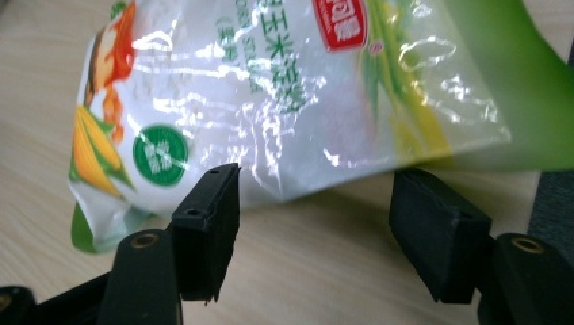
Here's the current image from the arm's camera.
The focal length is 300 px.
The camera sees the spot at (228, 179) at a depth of 8.3 cm.
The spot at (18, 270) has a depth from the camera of 19.3 cm.
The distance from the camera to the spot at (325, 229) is 12.9 cm.
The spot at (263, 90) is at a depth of 10.4 cm.
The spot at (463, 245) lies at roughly 6.6 cm from the camera.
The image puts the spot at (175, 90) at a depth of 11.9 cm.
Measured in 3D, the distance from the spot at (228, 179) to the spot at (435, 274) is 5.9 cm.
